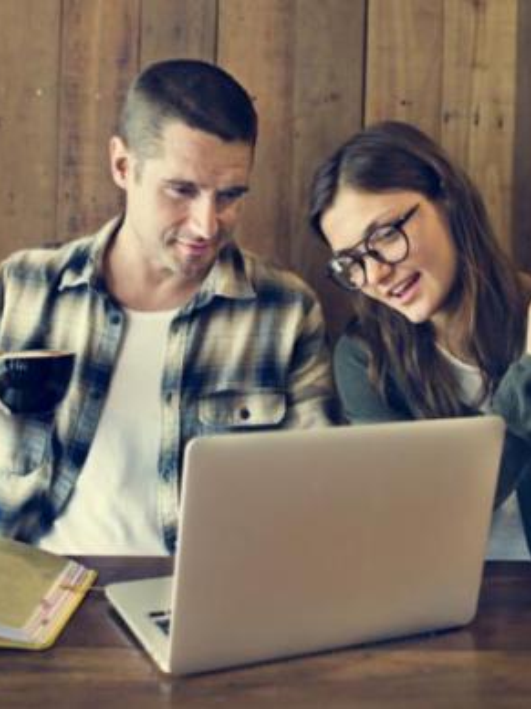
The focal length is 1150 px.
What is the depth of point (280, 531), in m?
1.07
